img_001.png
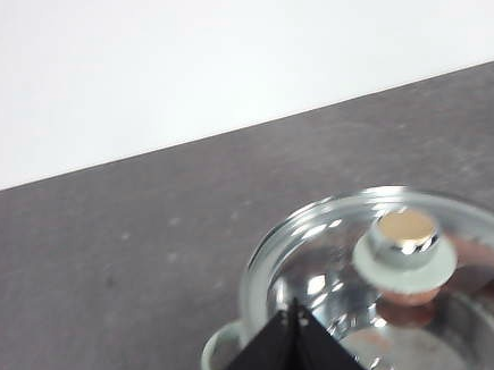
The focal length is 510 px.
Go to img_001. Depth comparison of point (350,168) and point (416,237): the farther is point (350,168).
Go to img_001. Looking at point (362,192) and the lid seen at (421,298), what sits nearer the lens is the lid seen at (421,298).
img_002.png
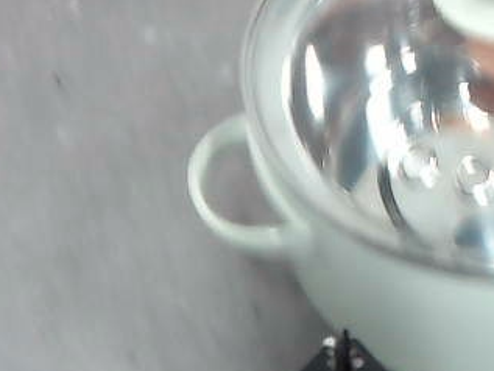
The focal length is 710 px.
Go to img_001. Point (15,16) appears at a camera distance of 68.2 cm.
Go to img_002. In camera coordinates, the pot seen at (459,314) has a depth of 27.0 cm.
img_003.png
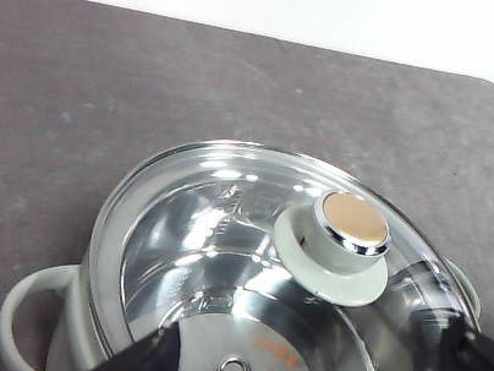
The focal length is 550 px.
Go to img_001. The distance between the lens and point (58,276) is 63.2 cm.
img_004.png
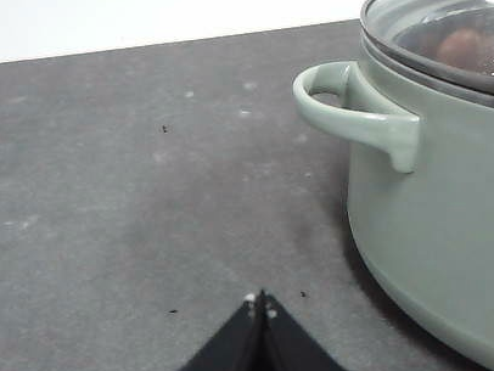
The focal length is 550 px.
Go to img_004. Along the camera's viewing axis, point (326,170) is 42.0 cm out.
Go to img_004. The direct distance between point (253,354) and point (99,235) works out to 28.7 cm.
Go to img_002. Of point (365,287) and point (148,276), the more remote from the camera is point (148,276).
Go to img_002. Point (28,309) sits 45.8 cm from the camera.
